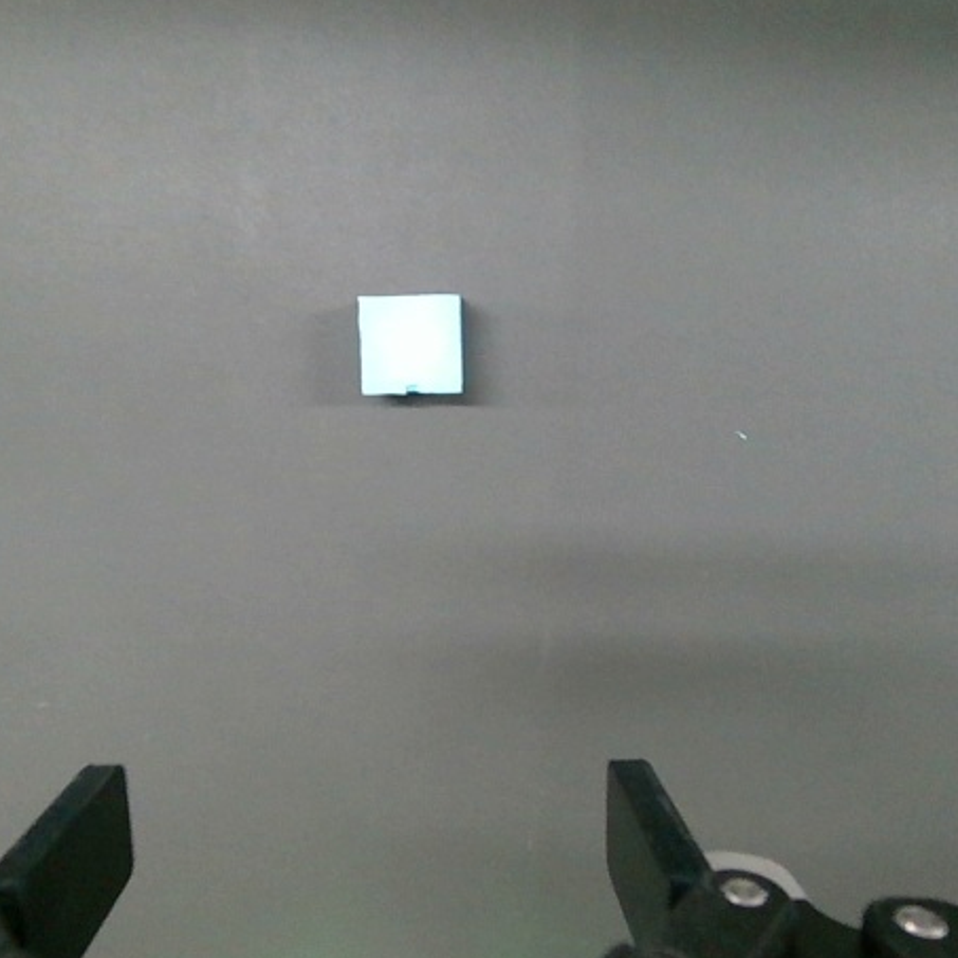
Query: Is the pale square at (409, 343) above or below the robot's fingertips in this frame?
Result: above
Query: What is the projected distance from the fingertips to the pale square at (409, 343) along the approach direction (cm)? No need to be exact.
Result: 38cm
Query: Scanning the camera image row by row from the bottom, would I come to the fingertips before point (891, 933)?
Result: no
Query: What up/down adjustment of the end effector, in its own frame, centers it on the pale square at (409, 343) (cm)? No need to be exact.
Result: up 13cm
